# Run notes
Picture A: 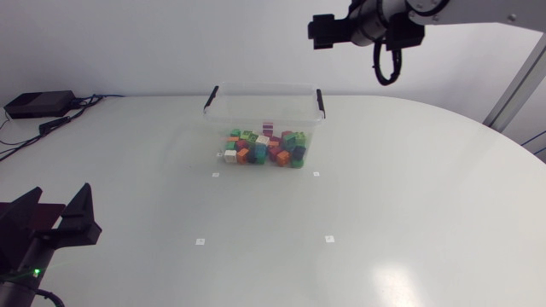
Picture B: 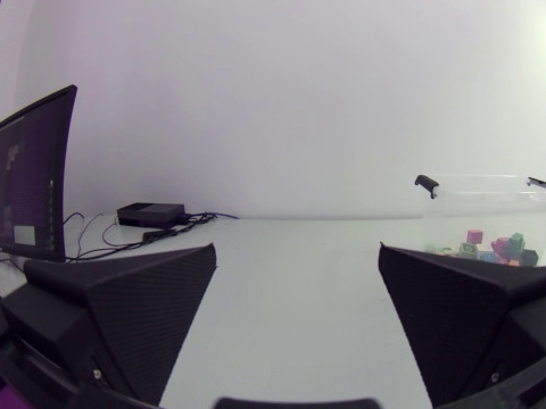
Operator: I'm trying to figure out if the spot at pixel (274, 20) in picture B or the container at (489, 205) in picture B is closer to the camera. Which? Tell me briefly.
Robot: the container at (489, 205) in picture B
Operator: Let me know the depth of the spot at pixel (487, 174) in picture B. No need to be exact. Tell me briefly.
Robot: 638 millimetres or so.
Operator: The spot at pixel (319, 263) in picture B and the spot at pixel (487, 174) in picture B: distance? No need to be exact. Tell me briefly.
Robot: About 660 millimetres, straight-line.
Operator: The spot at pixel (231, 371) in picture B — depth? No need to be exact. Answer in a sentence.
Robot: I'd say 259 millimetres.
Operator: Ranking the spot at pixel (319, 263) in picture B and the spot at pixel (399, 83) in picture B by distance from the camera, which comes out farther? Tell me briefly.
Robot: The spot at pixel (399, 83) in picture B, I'd say.
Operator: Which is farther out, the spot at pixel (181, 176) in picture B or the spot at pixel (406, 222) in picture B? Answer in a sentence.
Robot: The spot at pixel (181, 176) in picture B is further away.
